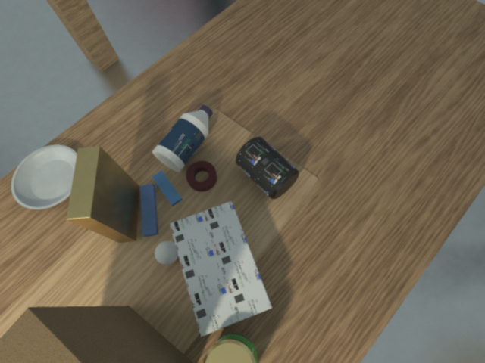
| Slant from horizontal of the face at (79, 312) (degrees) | 90 |
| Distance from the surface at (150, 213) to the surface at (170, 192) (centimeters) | 5.7 |
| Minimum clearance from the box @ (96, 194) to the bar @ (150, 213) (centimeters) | 0.6 |
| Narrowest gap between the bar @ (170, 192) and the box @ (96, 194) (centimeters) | 3.2 |
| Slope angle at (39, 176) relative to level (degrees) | 0 |
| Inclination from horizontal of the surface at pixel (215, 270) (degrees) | 0 |
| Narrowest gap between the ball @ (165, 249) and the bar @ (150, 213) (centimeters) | 2.6 |
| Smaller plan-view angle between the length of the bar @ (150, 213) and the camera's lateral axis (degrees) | 80 |
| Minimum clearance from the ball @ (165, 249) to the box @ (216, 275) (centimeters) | 0.6 |
